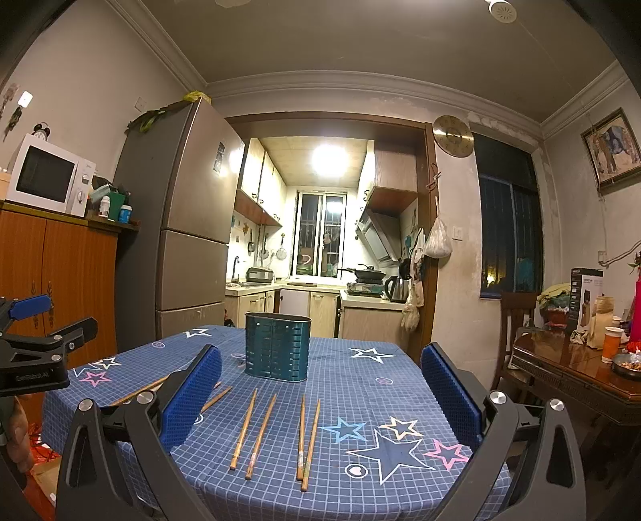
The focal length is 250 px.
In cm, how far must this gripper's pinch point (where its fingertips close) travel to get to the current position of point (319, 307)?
306.7

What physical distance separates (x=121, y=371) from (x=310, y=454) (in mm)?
430

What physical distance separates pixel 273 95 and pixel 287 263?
8.172ft

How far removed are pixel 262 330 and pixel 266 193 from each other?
2.471 m

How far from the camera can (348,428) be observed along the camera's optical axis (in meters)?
0.329

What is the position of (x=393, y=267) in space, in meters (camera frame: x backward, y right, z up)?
(-2.537, 0.782, 0.055)

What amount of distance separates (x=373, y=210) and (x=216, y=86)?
1903 mm

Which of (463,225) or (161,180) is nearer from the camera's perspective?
(161,180)

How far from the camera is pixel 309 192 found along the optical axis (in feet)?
12.402

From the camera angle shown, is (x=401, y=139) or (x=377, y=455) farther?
(x=401, y=139)

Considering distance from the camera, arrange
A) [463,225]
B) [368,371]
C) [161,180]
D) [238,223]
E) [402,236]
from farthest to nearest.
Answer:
[238,223], [402,236], [463,225], [161,180], [368,371]

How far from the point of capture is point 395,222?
2.365 meters

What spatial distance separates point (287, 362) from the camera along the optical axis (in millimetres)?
503

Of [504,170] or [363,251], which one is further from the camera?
[363,251]

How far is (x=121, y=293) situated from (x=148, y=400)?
125.5 centimetres

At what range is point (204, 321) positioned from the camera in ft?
3.914

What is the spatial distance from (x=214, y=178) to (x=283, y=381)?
1.107 meters

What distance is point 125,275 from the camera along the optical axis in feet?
3.024

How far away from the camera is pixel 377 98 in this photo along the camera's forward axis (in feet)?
4.894

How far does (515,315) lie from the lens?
136.1 cm

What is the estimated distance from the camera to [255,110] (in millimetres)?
1553

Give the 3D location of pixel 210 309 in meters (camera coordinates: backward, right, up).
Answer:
(-1.257, -0.597, -0.200)

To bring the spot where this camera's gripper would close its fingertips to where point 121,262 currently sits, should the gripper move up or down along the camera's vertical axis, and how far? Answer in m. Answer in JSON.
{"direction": "up", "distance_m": 0.088}

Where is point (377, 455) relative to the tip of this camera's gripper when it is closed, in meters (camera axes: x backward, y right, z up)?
(-0.127, 0.077, -0.206)

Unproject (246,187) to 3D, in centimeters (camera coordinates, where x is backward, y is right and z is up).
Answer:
(-213.8, -68.1, 79.9)

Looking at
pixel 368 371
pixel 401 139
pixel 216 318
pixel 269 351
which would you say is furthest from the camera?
pixel 401 139

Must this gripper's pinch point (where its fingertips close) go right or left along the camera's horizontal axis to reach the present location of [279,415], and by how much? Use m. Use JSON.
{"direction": "left", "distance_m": 0.066}
